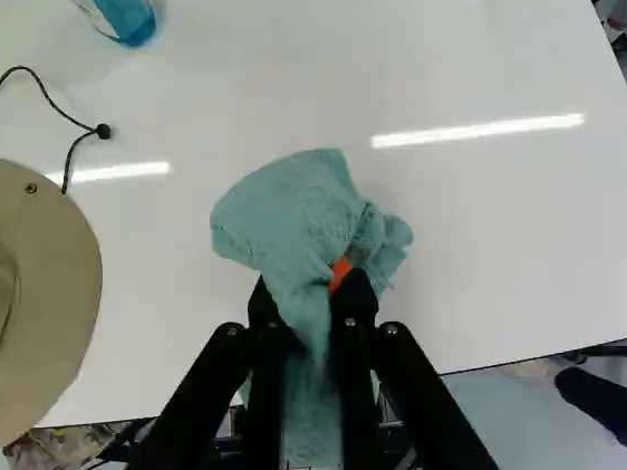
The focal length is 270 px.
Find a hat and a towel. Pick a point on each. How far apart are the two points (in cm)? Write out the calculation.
Hat: at (22, 272), depth: about 28.5 cm
Towel: at (297, 216), depth: about 11.7 cm
Gap across the image: about 31.4 cm
Depth gap = 28.5 - 11.7 = 16.8 cm
Straight-line distance = sqrt(gap across the image^2 + depth gap^2) = sqrt(31.4^2 + 16.8^2) = 35.6 cm
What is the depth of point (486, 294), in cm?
28.5
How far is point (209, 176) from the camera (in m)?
0.313
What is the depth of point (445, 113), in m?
0.324
